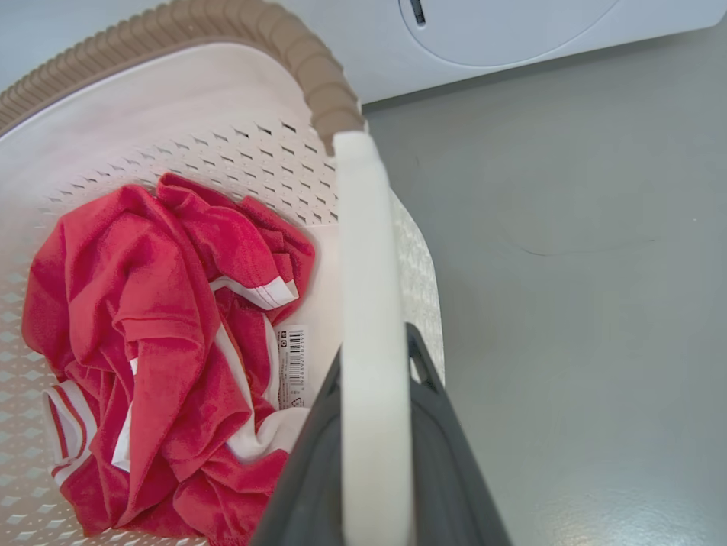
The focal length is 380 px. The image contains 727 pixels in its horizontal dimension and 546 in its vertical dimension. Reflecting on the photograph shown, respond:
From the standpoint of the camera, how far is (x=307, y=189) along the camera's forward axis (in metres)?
0.19

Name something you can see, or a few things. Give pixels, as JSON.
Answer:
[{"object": "white washing machine", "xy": [513, 29]}]

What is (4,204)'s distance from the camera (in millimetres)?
195

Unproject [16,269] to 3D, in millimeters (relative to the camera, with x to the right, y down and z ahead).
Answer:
(-207, -2, 222)

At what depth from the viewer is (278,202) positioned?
0.20 m

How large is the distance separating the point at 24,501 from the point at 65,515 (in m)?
0.02

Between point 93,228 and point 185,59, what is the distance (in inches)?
4.54

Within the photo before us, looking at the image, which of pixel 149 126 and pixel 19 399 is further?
pixel 19 399

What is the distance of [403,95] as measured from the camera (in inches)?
9.40

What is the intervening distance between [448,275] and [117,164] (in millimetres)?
182

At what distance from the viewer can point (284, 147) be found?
160 mm

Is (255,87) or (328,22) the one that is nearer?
(255,87)

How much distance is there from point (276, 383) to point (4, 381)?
0.16 metres

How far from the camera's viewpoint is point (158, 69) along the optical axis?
12.4 cm

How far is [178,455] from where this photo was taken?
18.9 cm

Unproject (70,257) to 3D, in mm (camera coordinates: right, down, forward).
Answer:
(-150, -8, 192)

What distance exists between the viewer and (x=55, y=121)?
148 mm
